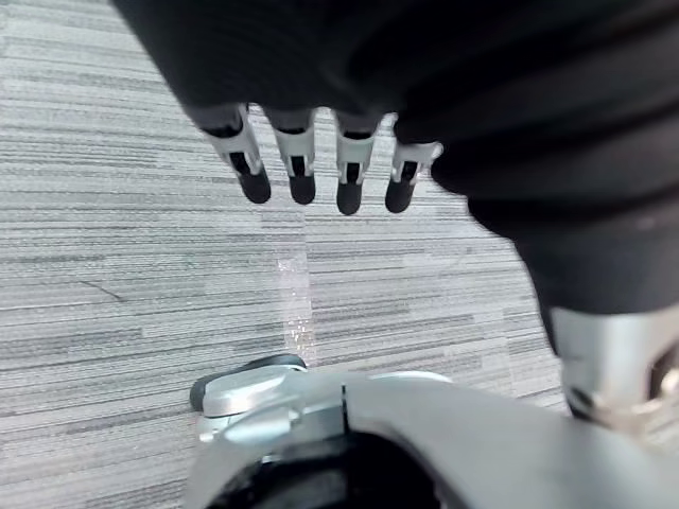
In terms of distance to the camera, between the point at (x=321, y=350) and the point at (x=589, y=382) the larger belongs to the point at (x=321, y=350).
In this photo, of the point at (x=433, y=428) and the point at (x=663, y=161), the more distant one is the point at (x=433, y=428).
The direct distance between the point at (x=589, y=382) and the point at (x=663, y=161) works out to six centimetres.
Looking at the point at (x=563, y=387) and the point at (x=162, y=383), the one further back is the point at (x=162, y=383).
